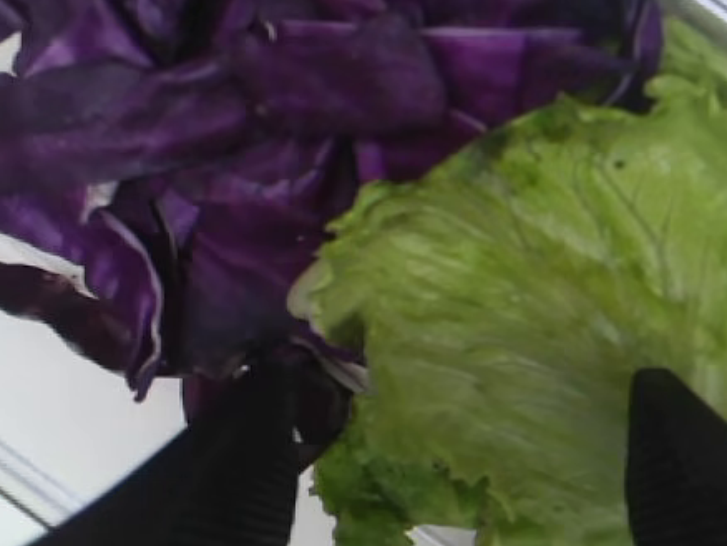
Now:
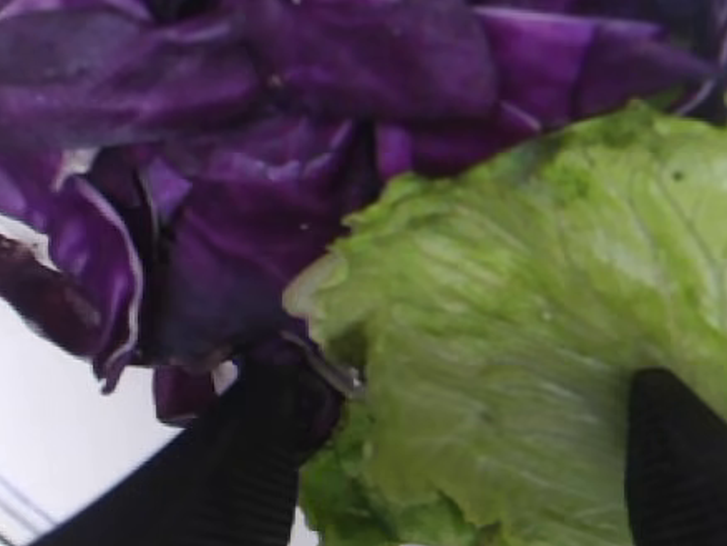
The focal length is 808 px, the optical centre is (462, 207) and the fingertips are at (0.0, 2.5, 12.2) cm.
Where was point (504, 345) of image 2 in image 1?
[478, 328]
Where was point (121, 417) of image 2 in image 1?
[154, 424]
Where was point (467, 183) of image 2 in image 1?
[427, 183]
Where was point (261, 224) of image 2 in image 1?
[262, 239]
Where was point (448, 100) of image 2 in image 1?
[404, 112]
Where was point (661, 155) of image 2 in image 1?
[600, 146]
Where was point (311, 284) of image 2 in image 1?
[306, 286]
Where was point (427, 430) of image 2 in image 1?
[424, 400]
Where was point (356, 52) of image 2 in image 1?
[324, 77]
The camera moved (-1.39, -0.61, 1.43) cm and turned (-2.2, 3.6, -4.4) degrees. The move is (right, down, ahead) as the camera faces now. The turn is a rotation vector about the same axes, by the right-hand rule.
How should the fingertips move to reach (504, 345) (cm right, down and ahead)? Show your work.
In image 1: (478, 328)
Lens distortion: small
Without the rotation = (478, 328) rotated by (2.2, -3.6, 4.4) degrees = (419, 295)
Disparity in x = 419 − 504 = -85 px
Pixels from centre = 419 − 462 = -43 px
Depth = (focal length × move right − pixels from centre × move ahead) ÷ disparity = (808 × (-1.39) − (-43) × 1.43) ÷ (-85) = (-1123.12 − (-61.49)) ÷ (-85) = -1061.63 ÷ (-85) = 12.5 cm
Right of the camera = (x − centre x) × depth ÷ focal length = (504 − 462) × 12.5 ÷ 808 = 0.6 cm
Down from the camera = (y − centre y) × depth ÷ focal length = (345 − 207) × 12.5 ÷ 808 = 2.1 cm
Offset = (right, down, depth) − fingertips = (0.6, 2.1, 12.5) − (0.0, 2.5, 12.2) = (0.6, -0.4, 0.3) cm
Would the fingertips close on that exact spot? yes
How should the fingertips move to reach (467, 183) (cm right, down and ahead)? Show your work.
In image 1: (427, 183)
Lens distortion: small
Without the rotation = (427, 183) rotated by (2.2, -3.6, 4.4) degrees = (379, 147)
Disparity in x = 379 − 467 = -88 px
Pixels from centre = 379 − 462 = -83 px
Depth = (focal length × move right − pixels from centre × move ahead) ÷ disparity = (808 × (-1.39) − (-83) × 1.43) ÷ (-88) = (-1123.12 − (-118.69)) ÷ (-88) = -1004.43 ÷ (-88) = 11.4 cm
Right of the camera = (x − centre x) × depth ÷ focal length = (467 − 462) × 11.4 ÷ 808 = 0.1 cm
Down from the camera = (y − centre y) × depth ÷ focal length = (183 − 207) × 11.4 ÷ 808 = -0.3 cm
Offset = (right, down, depth) − fingertips = (0.1, -0.3, 11.4) − (0.0, 2.5, 12.2) = (0.1, -2.8, -0.8) cm
Would the fingertips close on that exact spot? no
